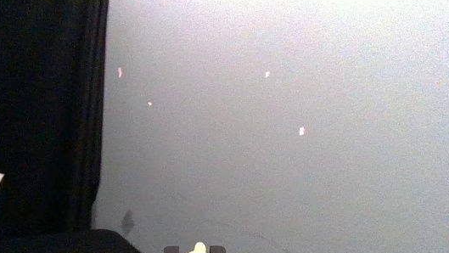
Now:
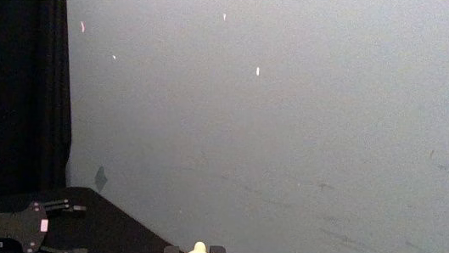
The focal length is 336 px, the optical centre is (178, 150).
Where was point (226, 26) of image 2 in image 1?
[267, 84]
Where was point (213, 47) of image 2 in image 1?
[253, 103]
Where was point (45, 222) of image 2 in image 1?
out of view
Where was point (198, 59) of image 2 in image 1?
[236, 113]
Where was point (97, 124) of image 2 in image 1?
[127, 168]
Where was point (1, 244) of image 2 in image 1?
out of view
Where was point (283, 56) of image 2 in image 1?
[328, 118]
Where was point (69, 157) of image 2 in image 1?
[96, 198]
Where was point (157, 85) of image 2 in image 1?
[192, 135]
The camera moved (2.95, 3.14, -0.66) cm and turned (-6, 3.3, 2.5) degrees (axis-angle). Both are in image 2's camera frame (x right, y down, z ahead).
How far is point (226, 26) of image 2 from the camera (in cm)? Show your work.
Same point in image 1: (267, 84)
Lens distortion: small
With the camera's turn undone = (267, 84) rotated by (6, -3.3, -2.5) degrees = (245, 44)
Parallax in x = 245 − 226 = 19 px
Pixels from centre = 245 − 178 = 67 px
Depth = (focal length × move right − pixels from centre × move ahead) / parallax = (336 × 2.95 − 67 × (-0.66)) / 19 = (991.2 − (-44.22)) / 19 = 1035.42 / 19 = 54.5 cm
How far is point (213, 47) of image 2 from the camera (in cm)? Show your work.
Same point in image 1: (253, 103)
Lens distortion: small
With the camera's turn undone = (253, 103) rotated by (6, -3.3, -2.5) degrees = (231, 64)
Parallax in x = 231 − 213 = 18 px
Pixels from centre = 231 − 178 = 53 px
Depth = (focal length × move right − pixels from centre × move ahead) / parallax = (336 × 2.95 − 53 × (-0.66)) / 18 = (991.2 − (-34.98)) / 18 = 1026.18 / 18 = 57.0 cm
